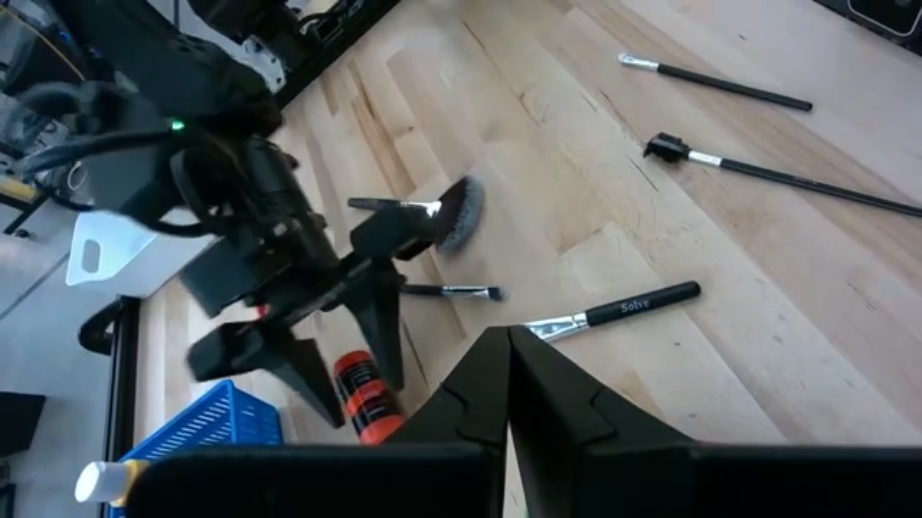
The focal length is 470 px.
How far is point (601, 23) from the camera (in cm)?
38.9
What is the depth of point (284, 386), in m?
0.42
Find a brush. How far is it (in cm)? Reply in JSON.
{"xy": [455, 210], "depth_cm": 37.5}
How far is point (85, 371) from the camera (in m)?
2.43
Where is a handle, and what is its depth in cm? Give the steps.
Pixel: (670, 295)
Opposite edges: (586, 319), (698, 288)
Apparent span = sqrt((698 - 586)**2 + (319 - 288)**2) = 116 px
True span ~ 6.7 cm
Depth = focal length * true span / apparent span = 470 * 6.7 / 116 = 27.1 cm
